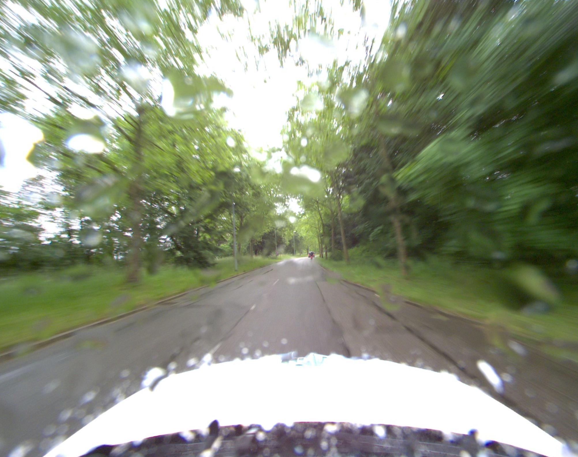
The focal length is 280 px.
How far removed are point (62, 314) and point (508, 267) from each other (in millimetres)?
13311

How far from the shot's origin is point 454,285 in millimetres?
8396

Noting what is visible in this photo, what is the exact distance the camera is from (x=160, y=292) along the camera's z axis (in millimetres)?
11180

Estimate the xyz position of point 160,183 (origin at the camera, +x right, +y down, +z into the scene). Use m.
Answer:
(-5.49, -1.85, 12.43)

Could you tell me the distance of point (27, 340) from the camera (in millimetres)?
5369

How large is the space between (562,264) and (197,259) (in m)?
23.0

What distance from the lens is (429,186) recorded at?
19.4 feet

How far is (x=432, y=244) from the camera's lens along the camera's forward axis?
541 inches

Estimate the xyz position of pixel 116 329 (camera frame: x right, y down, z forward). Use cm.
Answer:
(-403, 236, 660)

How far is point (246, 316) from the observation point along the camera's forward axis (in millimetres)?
6785

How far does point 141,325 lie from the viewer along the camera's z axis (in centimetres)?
670

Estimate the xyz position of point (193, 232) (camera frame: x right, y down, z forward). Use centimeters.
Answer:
(-709, 36, 2121)

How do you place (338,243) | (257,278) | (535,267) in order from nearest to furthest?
1. (535,267)
2. (257,278)
3. (338,243)

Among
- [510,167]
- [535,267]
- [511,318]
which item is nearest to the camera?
[511,318]

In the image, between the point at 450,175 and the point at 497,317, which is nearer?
the point at 497,317

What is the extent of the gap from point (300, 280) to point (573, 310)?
40.3ft

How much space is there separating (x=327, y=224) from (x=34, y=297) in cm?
3638

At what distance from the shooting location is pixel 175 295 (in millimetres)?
11282

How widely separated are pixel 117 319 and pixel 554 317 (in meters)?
9.52

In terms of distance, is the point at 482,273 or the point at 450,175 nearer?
the point at 450,175

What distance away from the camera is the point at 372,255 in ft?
68.8

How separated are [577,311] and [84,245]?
97.6 ft

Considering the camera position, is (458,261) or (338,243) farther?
(338,243)
